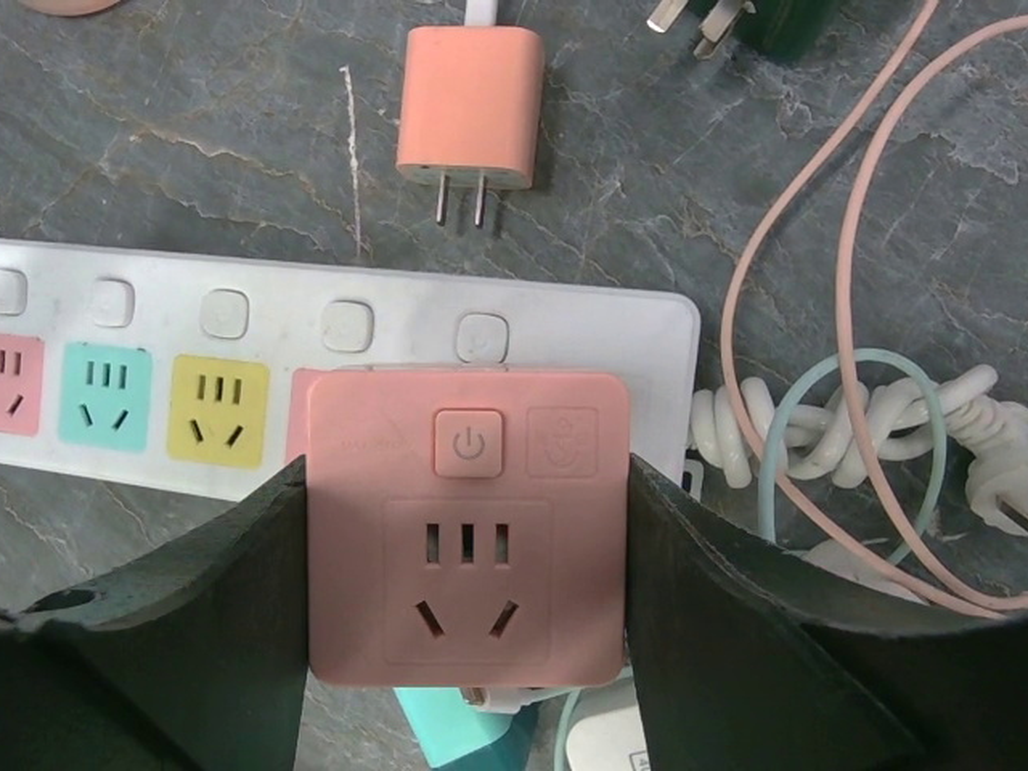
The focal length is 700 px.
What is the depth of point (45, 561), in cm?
27.1
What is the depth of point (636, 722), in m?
0.197
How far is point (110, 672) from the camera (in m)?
0.060
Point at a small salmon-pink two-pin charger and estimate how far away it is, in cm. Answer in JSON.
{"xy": [471, 111], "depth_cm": 20.7}
